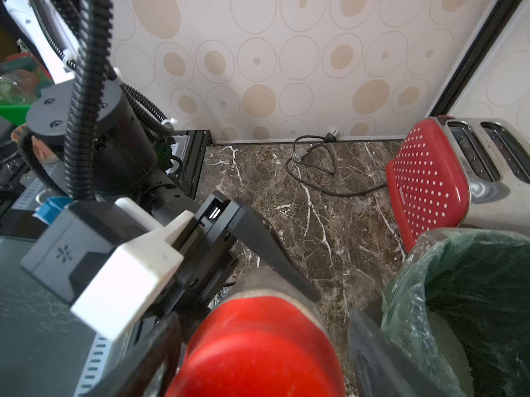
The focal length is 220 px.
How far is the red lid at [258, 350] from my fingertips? around 1.0 inches
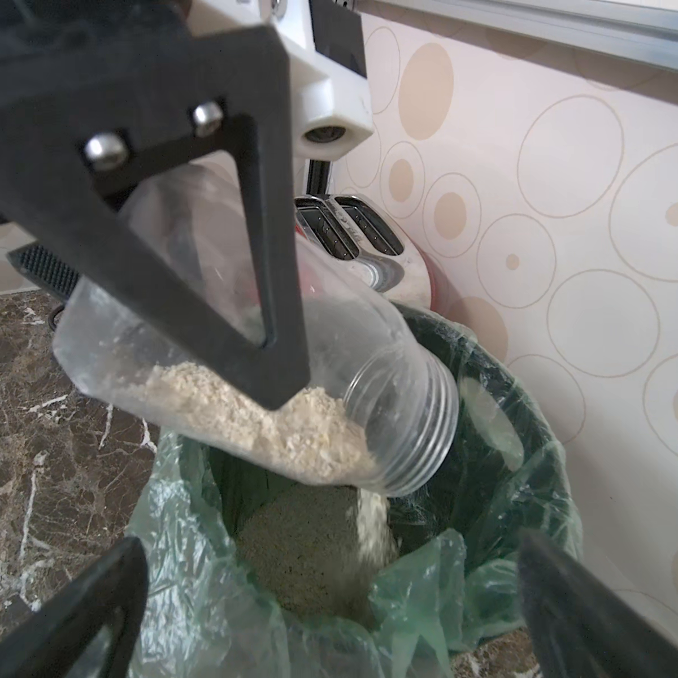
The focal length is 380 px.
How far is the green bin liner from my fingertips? around 2.4 inches
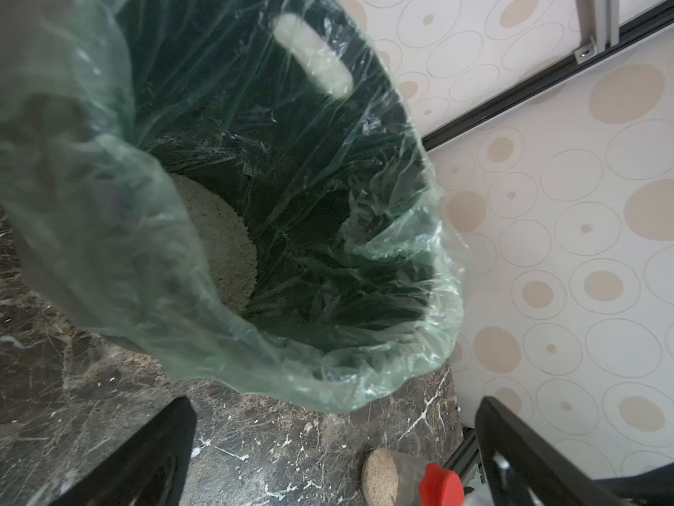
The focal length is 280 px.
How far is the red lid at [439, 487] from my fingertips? around 14.3 inches
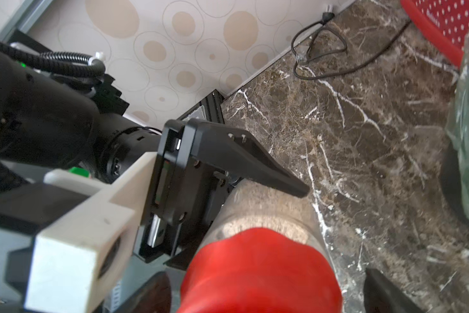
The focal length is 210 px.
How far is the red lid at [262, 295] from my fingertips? around 1.3 inches
